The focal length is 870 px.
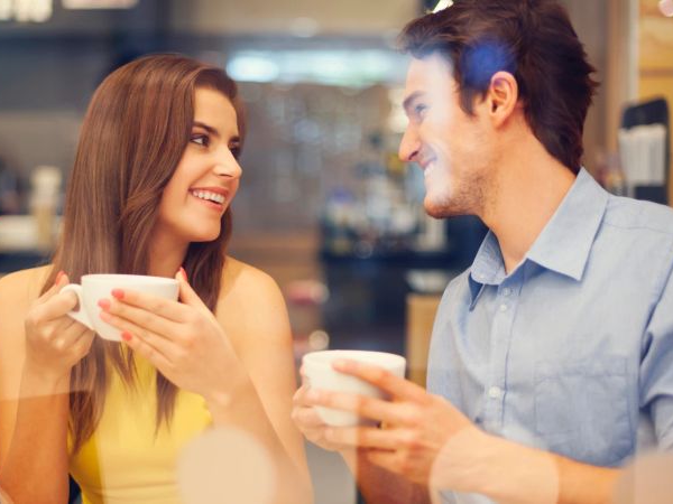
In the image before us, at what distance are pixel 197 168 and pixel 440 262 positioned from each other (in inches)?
48.5

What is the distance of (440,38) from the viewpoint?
3.23 ft

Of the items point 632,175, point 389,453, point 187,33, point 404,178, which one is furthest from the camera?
point 187,33

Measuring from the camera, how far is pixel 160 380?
0.96m

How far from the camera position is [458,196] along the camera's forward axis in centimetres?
99

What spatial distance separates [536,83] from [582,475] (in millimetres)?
430

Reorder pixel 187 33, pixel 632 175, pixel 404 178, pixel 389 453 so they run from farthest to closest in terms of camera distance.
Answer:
pixel 187 33 > pixel 404 178 > pixel 632 175 > pixel 389 453

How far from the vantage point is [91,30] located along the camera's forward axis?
3.06m

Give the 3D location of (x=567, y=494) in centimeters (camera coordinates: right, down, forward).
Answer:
(24, 25, 91)

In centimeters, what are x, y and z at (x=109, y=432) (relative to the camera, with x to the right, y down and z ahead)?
(-27, 21, 102)

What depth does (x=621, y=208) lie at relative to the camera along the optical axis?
1.05 m

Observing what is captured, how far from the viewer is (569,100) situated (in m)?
1.01

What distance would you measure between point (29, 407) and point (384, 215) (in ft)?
9.46

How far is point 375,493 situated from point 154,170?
1.43 feet

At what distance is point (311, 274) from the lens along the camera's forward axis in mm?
3417

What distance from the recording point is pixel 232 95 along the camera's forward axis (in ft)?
3.35

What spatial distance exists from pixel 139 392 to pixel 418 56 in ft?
1.64

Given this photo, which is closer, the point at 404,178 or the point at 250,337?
the point at 250,337

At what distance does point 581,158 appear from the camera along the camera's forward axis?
105cm

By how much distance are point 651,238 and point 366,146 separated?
4.22 m

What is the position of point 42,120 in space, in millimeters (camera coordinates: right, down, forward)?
(-1676, -750, 4919)

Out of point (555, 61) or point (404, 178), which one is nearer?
point (555, 61)

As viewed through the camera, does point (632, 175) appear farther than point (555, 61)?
Yes
